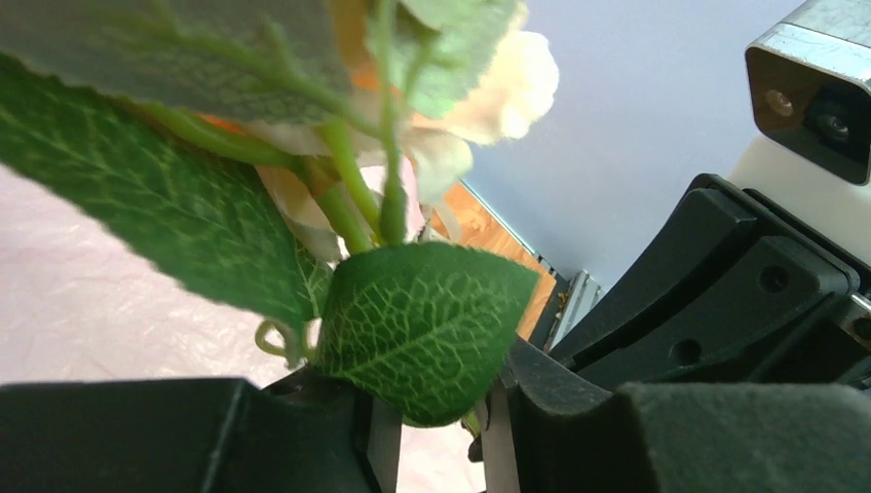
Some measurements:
Q: Were the bouquet seen at (200, 113) swapped with the tall green rose stem seen at (391, 221), would the bouquet seen at (200, 113) move toward the left side of the frame?
A: no
Q: Does nudging the bouquet seen at (200, 113) on its left side, as the camera sees it, move it farther or closer, relative to the tall green rose stem seen at (391, 221)?
A: closer
